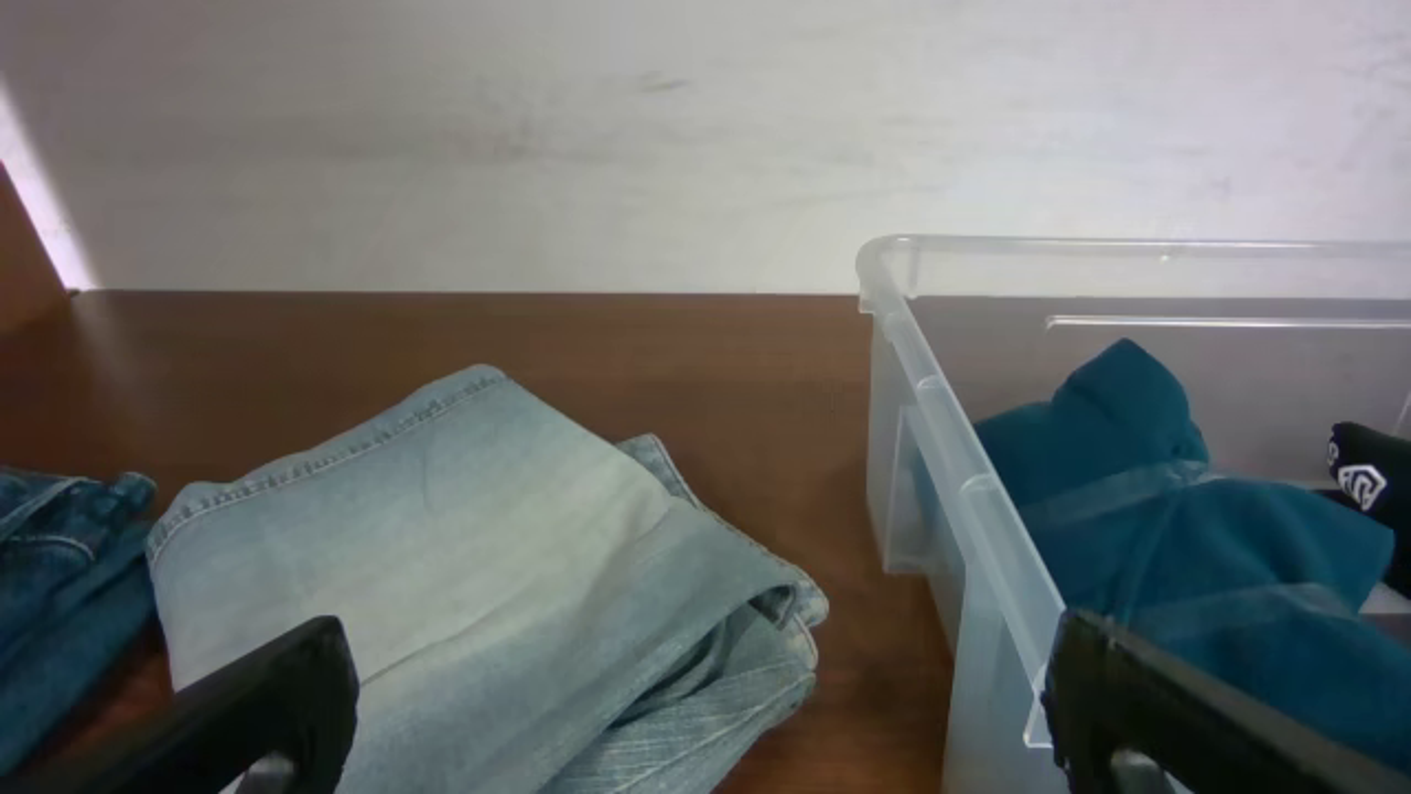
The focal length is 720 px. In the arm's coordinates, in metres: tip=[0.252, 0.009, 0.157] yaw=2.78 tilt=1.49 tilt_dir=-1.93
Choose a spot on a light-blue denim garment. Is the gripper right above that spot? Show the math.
Light-blue denim garment: pixel (585, 653)
Where the gripper would land: below the image
Gap right in the image ≈ -0.040 m
Gap up in the image ≈ 0.101 m
Image right, in the arm's axes = (cos(yaw), sin(yaw)) = (cos(2.78), sin(2.78)) = (-0.935, 0.354)
Image up, in the arm's axes = (-sin(yaw), cos(yaw)) = (-0.354, -0.935)
Move = gap right · image right + gap up · image up = -0.040 · (-0.935, 0.354) + 0.101 · (-0.354, -0.935) = (0.002, -0.109) m
Goal = tip + move = (0.252, 0.009) + (0.002, -0.109) = (0.254, -0.100) m
Distance to move = √(0.002² + (-0.109)²) = 0.109 m
Lined up (within 0.02 m)? 0.109 ≥ 0.02, so no
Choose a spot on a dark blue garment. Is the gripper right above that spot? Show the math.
Dark blue garment: pixel (76, 587)
Where the gripper would land: below the image
Gap right in the image ≈ -0.248 m
Gap up in the image ≈ 0.135 m
Image right, in the arm's axes = (cos(yaw), sin(yaw)) = (cos(2.78), sin(2.78)) = (-0.935, 0.354)
Image up, in the arm's axes = (-sin(yaw), cos(yaw)) = (-0.354, -0.935)
Move = gap right · image right + gap up · image up = -0.248 · (-0.935, 0.354) + 0.135 · (-0.354, -0.935) = (0.184, -0.214) m
Goal = tip + move = (0.252, 0.009) + (0.184, -0.214) = (0.436, -0.205) m
Distance to move = √(0.184² + (-0.214)²) = 0.282 m
Lined up (within 0.02 m)? 0.282 ≥ 0.02, so no
